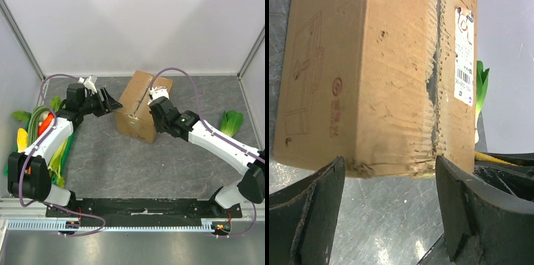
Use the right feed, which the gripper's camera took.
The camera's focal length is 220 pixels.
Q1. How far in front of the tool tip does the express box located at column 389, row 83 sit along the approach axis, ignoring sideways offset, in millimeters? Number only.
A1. 58

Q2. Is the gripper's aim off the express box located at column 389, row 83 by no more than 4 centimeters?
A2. Yes.

